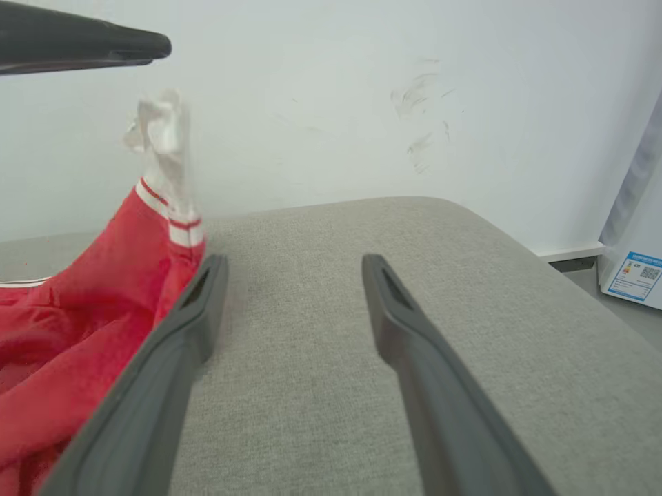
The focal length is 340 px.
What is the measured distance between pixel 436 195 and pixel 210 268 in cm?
67.3

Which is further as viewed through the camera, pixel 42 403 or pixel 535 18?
pixel 535 18

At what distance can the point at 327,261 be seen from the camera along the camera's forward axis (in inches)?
13.30

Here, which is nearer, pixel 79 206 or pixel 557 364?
pixel 557 364

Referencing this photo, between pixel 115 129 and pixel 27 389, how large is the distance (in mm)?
471

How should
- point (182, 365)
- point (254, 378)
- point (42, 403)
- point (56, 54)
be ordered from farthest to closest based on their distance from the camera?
point (254, 378), point (42, 403), point (56, 54), point (182, 365)

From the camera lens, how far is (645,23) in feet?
2.102

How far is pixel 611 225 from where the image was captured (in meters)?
0.868

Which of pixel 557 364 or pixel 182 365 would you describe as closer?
pixel 182 365

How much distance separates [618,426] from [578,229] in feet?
2.601

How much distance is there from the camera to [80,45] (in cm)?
13.4

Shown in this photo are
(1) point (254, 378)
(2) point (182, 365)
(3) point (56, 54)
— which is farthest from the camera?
(1) point (254, 378)

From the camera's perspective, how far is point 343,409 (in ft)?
0.677

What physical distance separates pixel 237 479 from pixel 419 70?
62.5cm

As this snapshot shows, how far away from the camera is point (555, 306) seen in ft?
0.987

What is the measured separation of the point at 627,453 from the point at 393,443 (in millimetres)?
130

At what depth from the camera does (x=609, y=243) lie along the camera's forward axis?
2.861ft

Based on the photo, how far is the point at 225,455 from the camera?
0.178 meters

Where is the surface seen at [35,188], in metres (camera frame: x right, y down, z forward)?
(-0.507, -0.103, 0.509)

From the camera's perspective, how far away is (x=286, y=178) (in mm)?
615

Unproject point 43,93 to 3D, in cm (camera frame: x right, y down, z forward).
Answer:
(-44.0, -23.9, 45.1)

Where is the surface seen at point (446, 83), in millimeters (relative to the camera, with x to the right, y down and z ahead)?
(201, -289, 607)

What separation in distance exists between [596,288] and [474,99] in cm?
56.2
